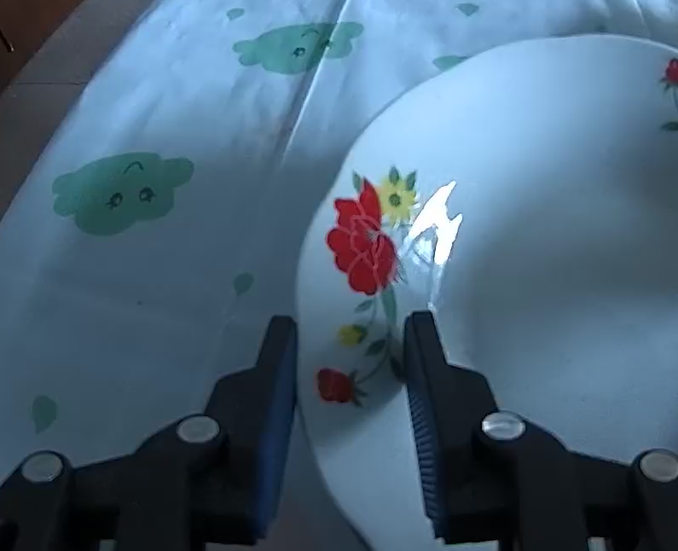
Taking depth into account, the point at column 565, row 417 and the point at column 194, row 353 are 115 millimeters apart.
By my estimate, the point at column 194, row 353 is 168 millimeters from the camera.
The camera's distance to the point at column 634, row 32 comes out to 237 millimeters.
